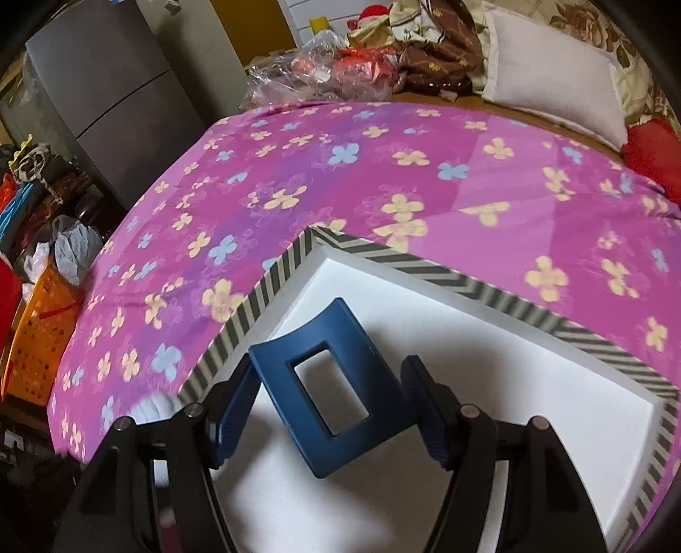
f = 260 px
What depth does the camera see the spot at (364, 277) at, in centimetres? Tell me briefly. From the viewpoint of this photo, the spot at (364, 277) is 18.9 centimetres away.
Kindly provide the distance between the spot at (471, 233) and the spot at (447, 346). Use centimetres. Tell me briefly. The spot at (447, 346) lies at a distance from the spot at (471, 233) of about 9.3 centimetres.
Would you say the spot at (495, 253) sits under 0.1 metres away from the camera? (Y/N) N
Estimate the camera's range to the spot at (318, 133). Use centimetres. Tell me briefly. The spot at (318, 133) sits 37.1 centimetres from the camera.
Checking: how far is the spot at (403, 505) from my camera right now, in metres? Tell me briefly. The spot at (403, 505) sits 0.105 metres from the camera.
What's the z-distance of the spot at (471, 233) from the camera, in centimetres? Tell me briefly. The spot at (471, 233) is at a depth of 17.8 centimetres.
